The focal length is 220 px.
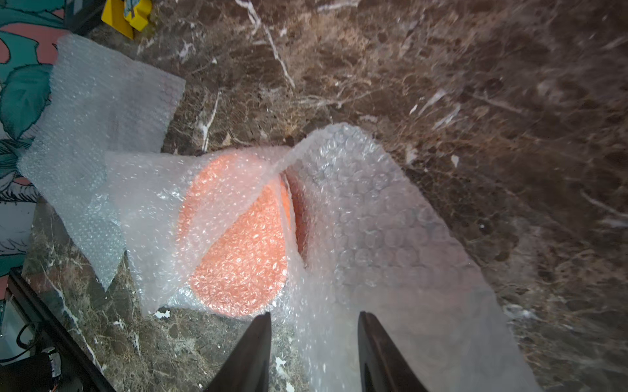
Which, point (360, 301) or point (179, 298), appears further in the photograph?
point (179, 298)

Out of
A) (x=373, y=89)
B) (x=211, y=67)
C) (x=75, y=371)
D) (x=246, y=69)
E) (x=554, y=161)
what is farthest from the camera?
(x=75, y=371)

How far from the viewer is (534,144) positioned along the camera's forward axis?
146 mm

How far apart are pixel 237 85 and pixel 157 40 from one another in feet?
0.621

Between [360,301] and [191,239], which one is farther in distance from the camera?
[191,239]

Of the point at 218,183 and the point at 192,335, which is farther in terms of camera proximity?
the point at 192,335

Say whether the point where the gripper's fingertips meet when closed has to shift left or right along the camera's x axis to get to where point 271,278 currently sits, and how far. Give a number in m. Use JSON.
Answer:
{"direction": "left", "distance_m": 0.034}

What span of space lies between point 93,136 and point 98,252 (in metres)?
0.187

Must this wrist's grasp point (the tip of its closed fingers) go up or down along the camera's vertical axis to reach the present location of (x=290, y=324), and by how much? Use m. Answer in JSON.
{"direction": "down", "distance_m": 0.058}

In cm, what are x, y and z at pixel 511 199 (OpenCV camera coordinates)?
(13.6, -0.1, 14.9)

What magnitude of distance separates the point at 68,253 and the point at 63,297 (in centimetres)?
7.4

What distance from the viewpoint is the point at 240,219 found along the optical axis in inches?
7.79

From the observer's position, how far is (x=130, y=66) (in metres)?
0.344

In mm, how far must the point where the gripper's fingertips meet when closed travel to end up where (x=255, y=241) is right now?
110

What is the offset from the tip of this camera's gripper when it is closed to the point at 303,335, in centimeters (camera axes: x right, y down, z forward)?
(-0.6, 5.0, 8.1)

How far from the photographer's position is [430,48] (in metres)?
0.176

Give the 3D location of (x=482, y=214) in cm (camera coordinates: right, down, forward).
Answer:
(12.0, 0.9, 15.4)

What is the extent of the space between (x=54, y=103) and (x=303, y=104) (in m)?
0.563

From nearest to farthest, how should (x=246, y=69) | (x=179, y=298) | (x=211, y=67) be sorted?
(x=179, y=298) < (x=246, y=69) < (x=211, y=67)

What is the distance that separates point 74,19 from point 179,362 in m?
0.571

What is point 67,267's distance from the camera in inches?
15.60

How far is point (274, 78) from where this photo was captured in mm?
236

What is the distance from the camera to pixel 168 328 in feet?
0.909

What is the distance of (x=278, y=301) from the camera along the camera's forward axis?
0.187m

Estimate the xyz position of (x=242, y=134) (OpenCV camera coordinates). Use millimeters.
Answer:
(-77, -70, 249)

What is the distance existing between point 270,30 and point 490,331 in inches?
12.53

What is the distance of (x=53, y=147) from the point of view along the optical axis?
0.431 metres
